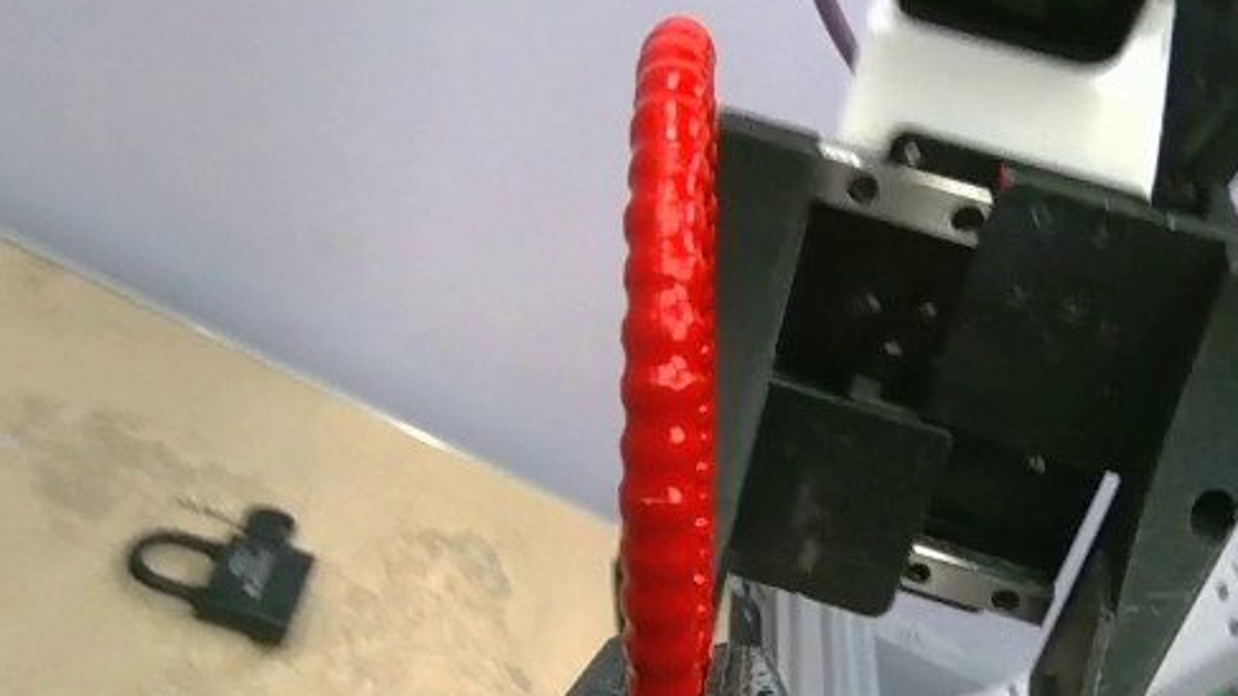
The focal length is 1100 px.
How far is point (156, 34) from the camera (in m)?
0.66
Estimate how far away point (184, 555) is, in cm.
58.4
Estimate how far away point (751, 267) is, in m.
0.19
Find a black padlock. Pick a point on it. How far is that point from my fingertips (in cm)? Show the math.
Where the fingertips would meet: at (694, 661), depth ≈ 14.8 cm
Black padlock: at (224, 575), depth ≈ 56.5 cm
Ahead = object depth - fingertip depth = 56.5 - 14.8 = 41.7 cm
Right of the fingertips ≈ -26.4 cm
Down from the fingertips ≈ 2.5 cm
Total distance = sqrt(ahead^2 + right^2 + down^2) = sqrt(41.7^2 + (-26.4)^2 + 2.5^2) = 49.4 cm
